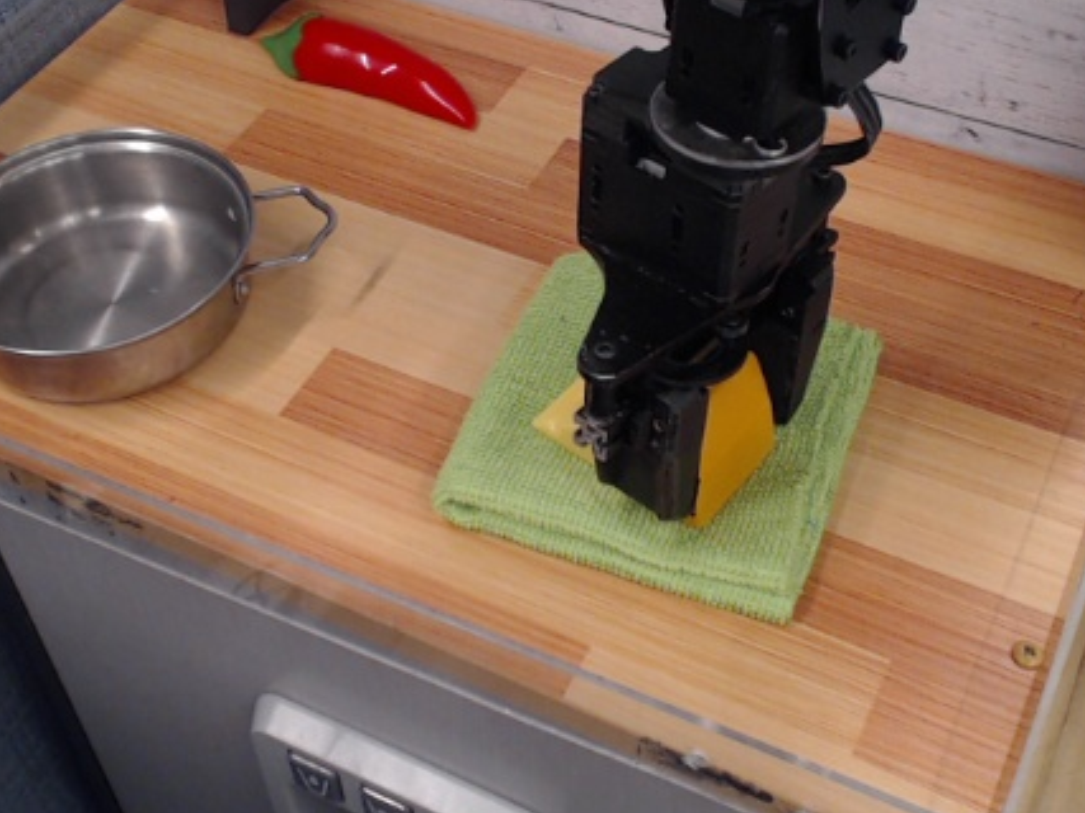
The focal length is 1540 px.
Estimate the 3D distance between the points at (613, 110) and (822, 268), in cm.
8.0
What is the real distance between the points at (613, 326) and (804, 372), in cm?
8.2
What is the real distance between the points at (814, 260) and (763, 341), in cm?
3.0
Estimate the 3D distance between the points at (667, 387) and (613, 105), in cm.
6.8
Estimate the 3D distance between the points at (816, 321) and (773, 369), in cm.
2.2
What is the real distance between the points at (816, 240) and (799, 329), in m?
0.026
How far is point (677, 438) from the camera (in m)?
0.369
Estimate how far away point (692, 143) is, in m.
0.340
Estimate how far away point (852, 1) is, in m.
0.325
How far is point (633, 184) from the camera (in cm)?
36.7
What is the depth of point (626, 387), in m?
0.369
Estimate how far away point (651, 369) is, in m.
0.366
